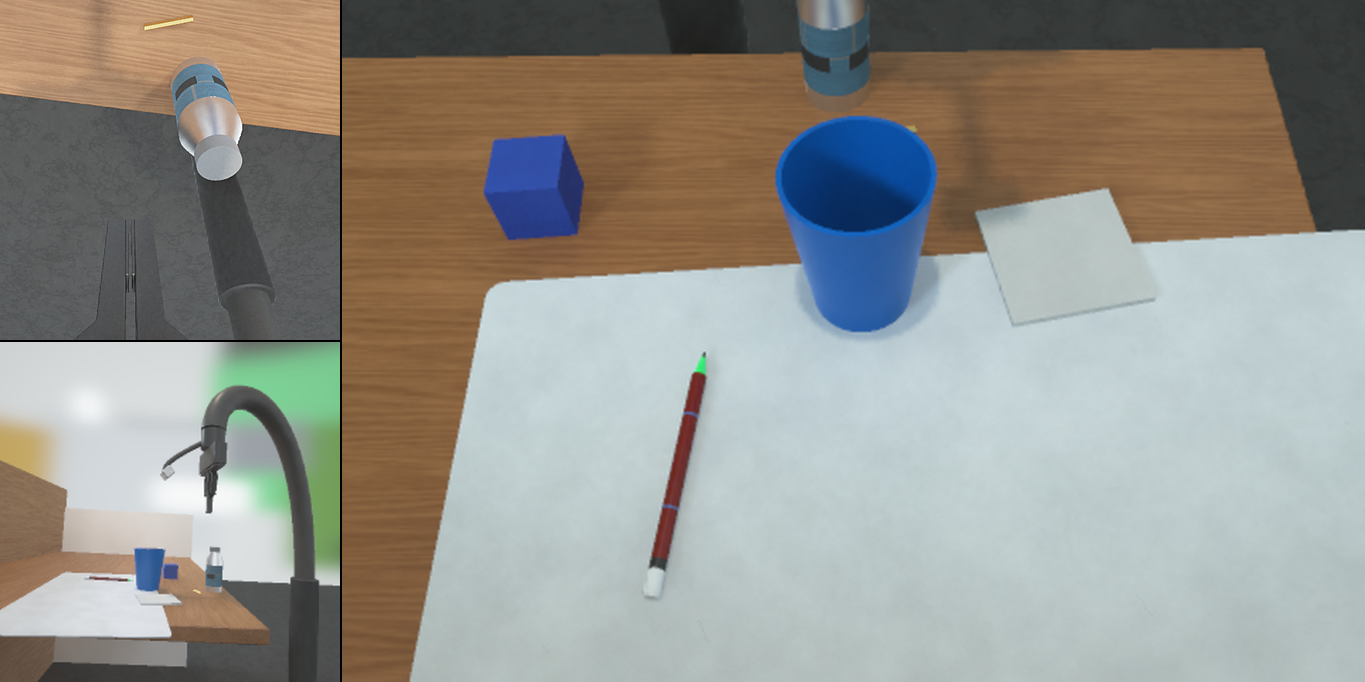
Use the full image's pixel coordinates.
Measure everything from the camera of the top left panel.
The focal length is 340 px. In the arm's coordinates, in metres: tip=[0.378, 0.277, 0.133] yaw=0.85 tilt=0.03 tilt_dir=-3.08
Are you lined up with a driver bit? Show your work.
Driver bit: pixel (168, 22)
Spot straight below the gripper: (133, 37)
Error right in the picture ≈ 0.028 m
Error up in the picture ≈ 0.013 m
Picture right, in the arm's axes = (cos(yaw), sin(yaw)) = (cos(0.85), sin(0.85)) = (0.660, 0.751)
Picture up, in the arm's axes = (-sin(yaw), cos(yaw)) = (-0.751, 0.660)
Move = error right × picture right + error up × picture up = 0.028 × (0.660, 0.751) + 0.013 × (-0.751, 0.660) = (0.009, 0.030) m
Target = tip + move = (0.378, 0.277) + (0.009, 0.030) = (0.387, 0.307) m
Length of the move = √(0.009² + 0.030²) = 0.031 m
Lined up (within 0.02 m)? 0.031 ≥ 0.02, so no
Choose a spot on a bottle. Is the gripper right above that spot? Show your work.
Bottle: pixel (207, 117)
Spot straight below the gripper: (133, 37)
Error right in the picture ≈ 0.052 m
Error up in the picture ≈ -0.022 m
Picture right, in the arm's axes = (cos(yaw), sin(yaw)) = (cos(0.85), sin(0.85)) = (0.660, 0.751)
Picture up, in the arm's axes = (-sin(yaw), cos(yaw)) = (-0.751, 0.660)
Move = error right × picture right + error up × picture up = 0.052 × (0.660, 0.751) + (-0.022) × (-0.751, 0.660) = (0.051, 0.025) m
Target = tip + move = (0.378, 0.277) + (0.051, 0.025) = (0.429, 0.302) m
Length of the move = √(0.051² + 0.025²) = 0.057 m
Lined up (within 0.02 m)? 0.057 ≥ 0.02, so no
